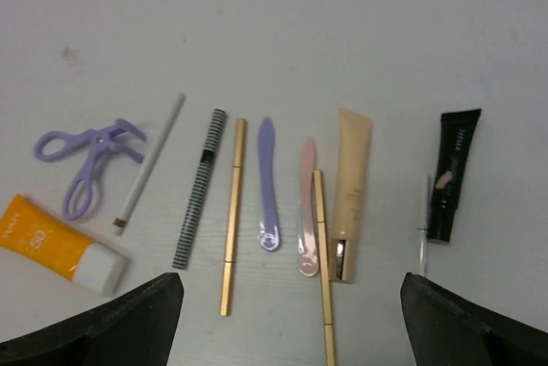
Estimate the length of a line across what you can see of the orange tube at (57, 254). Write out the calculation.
Actual span ≈ 3.6 cm
Edge pixels: (50, 270), (70, 226)
Span in the image = √((70 − 50)² + (270 − 226)²) = 48 px
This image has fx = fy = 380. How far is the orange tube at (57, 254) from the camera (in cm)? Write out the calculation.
Distance from the camera = focal length × actual span ÷ span in the image = 380 × 3.6 ÷ 48 = 28.5 cm
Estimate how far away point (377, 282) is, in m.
0.270
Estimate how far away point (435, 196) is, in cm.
26.2
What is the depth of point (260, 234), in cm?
28.6
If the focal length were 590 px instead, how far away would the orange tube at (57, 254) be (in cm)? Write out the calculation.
Distance from the camera = focal length × actual span ÷ span in the image = 590 × 3.6 ÷ 48 = 44.2 cm
